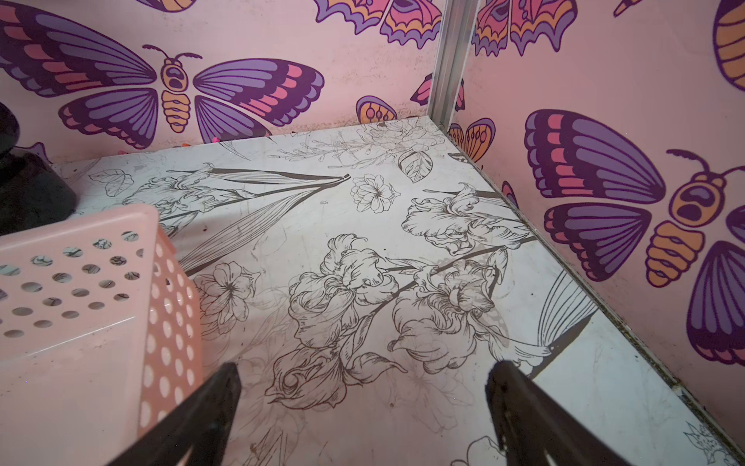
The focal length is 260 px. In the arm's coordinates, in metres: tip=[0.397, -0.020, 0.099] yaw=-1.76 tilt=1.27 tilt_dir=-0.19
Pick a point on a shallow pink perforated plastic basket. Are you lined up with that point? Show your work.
Shallow pink perforated plastic basket: pixel (102, 343)
Spot straight below the gripper: (363, 434)
Offset right in the image ≈ -0.189 m
Offset up in the image ≈ 0.045 m
Image right, in the arm's axes = (cos(yaw), sin(yaw)) = (cos(-1.76), sin(-1.76)) = (-0.188, -0.982)
Image up, in the arm's axes = (-sin(yaw), cos(yaw)) = (0.982, -0.188)
Move = offset right · image right + offset up · image up = -0.189 · (-0.188, -0.982) + 0.045 · (0.982, -0.188) = (0.080, 0.177) m
New position = tip + move = (0.397, -0.020) + (0.080, 0.177) = (0.477, 0.157) m
Length of the move = √(0.080² + 0.177²) = 0.194 m
Lined up (within 0.02 m)? 0.194 ≥ 0.02, so no
